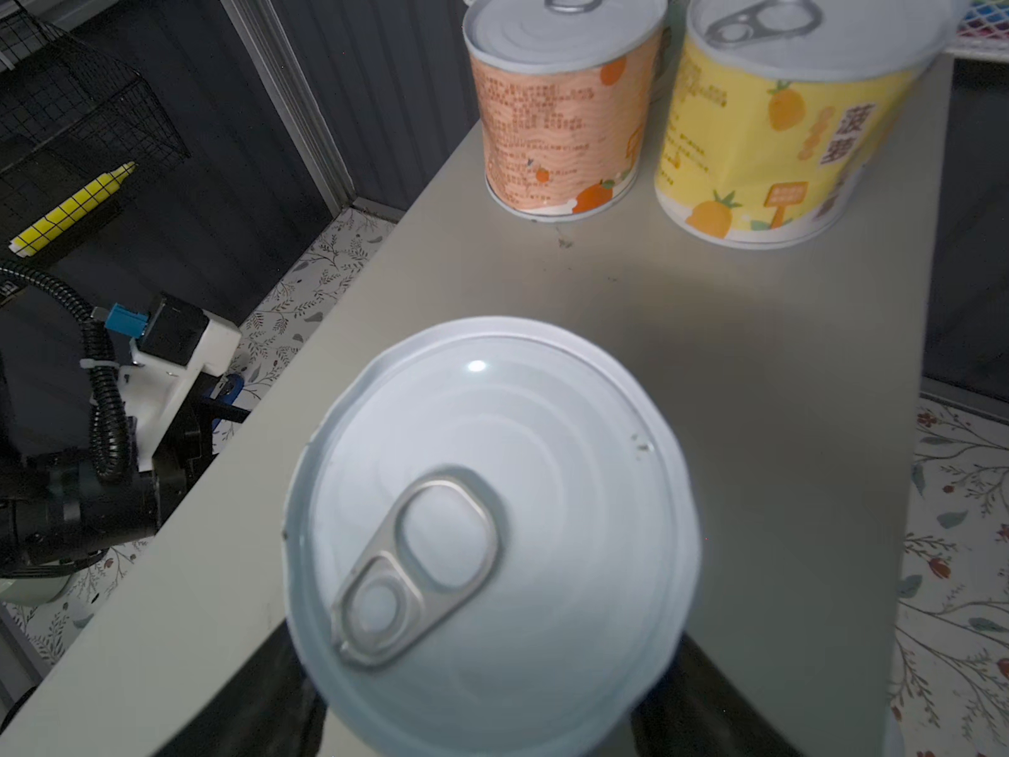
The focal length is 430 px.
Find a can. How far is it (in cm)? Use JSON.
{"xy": [562, 56], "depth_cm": 14.6}
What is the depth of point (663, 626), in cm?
6.3
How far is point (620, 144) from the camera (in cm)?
17.0
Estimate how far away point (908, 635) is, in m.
0.374
